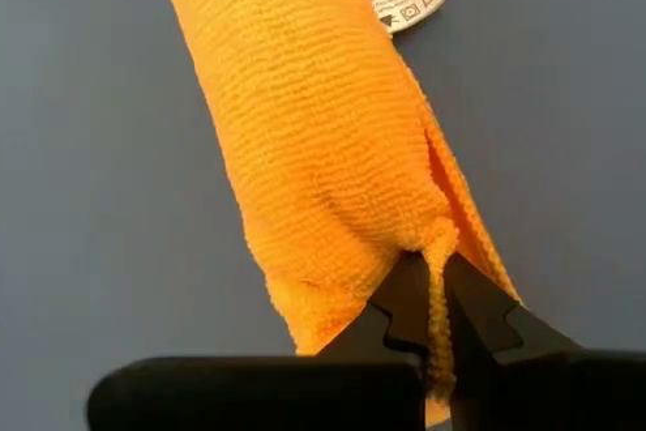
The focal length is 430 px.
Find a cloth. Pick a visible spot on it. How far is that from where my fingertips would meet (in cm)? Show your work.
Where the fingertips would meet: at (426, 270), depth ≈ 10.9 cm
Cloth: at (351, 193), depth ≈ 10.1 cm
Ahead = object depth - fingertip depth = 10.1 - 10.9 = -0.8 cm
Right of the fingertips ≈ -1.8 cm
Down from the fingertips ≈ -1.9 cm
Straight-line distance = √(ahead² + right² + down²) = √((-0.8)² + (-1.8)² + (-1.9)²) = 2.7 cm
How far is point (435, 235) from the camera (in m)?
0.102
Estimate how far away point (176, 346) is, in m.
0.129
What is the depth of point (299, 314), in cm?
10.4
